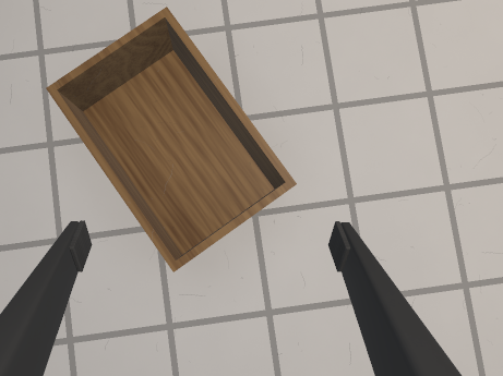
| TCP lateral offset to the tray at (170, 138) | left by 1 inch |
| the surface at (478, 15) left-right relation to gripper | right |
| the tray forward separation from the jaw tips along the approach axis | 3 inches |
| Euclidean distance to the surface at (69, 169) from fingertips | 4 inches |
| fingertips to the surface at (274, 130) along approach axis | 3 inches |
